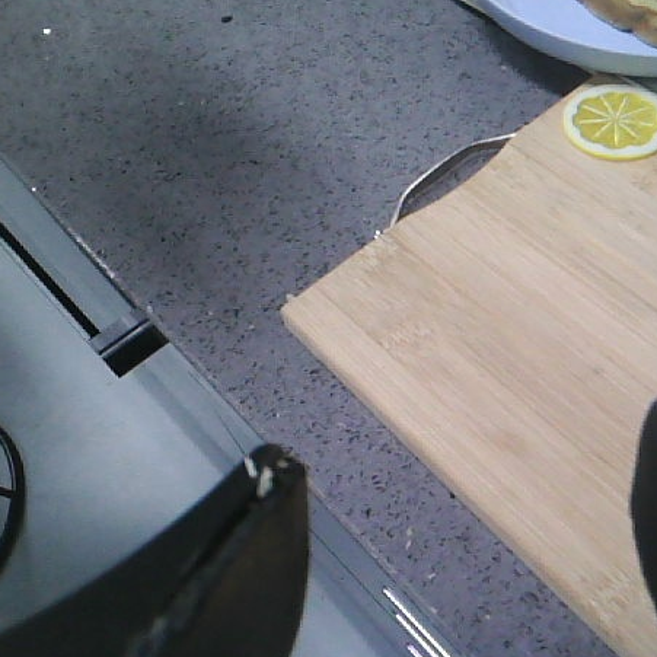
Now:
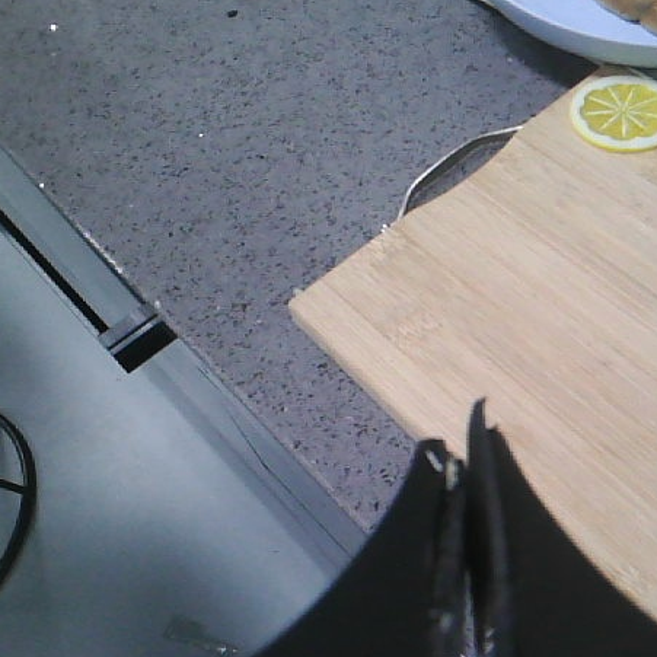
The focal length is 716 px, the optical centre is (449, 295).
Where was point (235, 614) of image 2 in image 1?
hidden
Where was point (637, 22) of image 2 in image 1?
[629, 31]
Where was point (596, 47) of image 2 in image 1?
[588, 56]
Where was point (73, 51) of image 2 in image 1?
[67, 55]
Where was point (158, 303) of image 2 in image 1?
[149, 308]
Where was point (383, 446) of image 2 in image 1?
[375, 452]
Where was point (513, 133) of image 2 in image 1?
[506, 140]
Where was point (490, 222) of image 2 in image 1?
[483, 229]
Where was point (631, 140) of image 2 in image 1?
[623, 148]
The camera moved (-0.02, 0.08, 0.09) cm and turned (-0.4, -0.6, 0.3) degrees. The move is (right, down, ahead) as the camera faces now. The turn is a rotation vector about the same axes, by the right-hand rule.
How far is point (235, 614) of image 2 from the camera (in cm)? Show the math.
Match in image 1: hidden, so can't triangulate
Depth by eye: about 106.7 cm
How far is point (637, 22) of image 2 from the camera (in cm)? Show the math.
Match in image 1: (629, 31)
Lens distortion: small
With the camera's turn undone = (629, 31) rotated by (0.4, 0.6, -0.3) degrees = (636, 24)
Shift in y = 24 - 22 = 2 px, too small to triangulate
Depth by eye: about 43.9 cm
